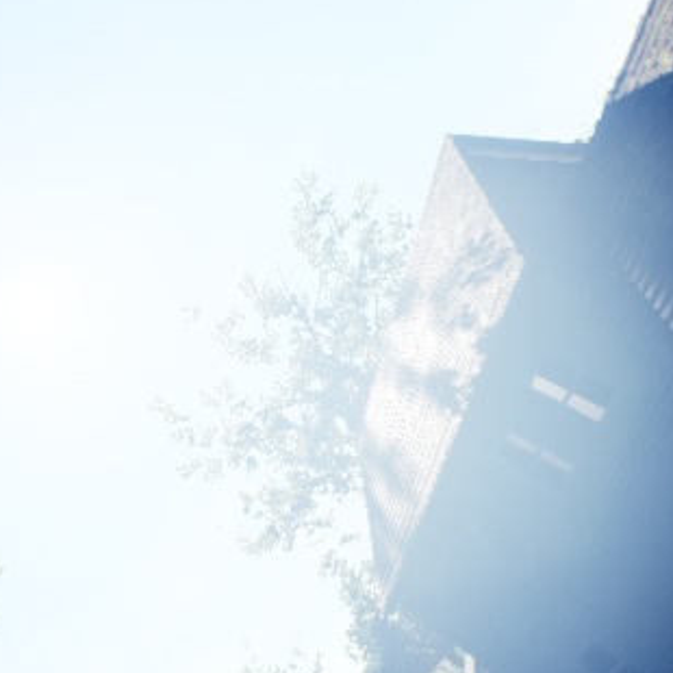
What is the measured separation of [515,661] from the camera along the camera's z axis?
17.3 m

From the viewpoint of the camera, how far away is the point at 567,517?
14.9 meters

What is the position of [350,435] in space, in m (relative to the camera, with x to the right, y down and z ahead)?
(0.81, 6.26, 43.46)

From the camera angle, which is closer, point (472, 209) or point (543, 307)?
point (543, 307)

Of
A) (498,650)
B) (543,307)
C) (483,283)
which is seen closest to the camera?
(543,307)

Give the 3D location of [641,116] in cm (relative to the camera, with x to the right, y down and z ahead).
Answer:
(618, -446, 1499)

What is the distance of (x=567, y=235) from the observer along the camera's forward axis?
1585 centimetres

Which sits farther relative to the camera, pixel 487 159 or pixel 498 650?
pixel 487 159

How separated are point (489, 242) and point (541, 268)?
1234mm

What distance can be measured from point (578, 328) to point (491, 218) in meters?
3.09

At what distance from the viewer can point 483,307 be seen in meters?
14.7

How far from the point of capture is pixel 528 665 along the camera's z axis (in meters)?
17.1

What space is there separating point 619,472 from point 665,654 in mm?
4347

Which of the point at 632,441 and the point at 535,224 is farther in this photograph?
the point at 535,224

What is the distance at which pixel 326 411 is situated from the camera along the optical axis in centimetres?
3293

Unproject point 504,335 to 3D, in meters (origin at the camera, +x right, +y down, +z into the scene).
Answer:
(3.21, 0.01, 13.74)

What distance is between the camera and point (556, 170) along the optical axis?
19.5m

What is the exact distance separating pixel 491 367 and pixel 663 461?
3499 mm

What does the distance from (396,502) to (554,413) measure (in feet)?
21.0

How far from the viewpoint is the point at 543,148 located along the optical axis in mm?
19492

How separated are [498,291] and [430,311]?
13.8 feet

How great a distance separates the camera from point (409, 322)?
65.8 ft

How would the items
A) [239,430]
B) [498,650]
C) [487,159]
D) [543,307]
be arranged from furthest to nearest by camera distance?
1. [239,430]
2. [487,159]
3. [498,650]
4. [543,307]
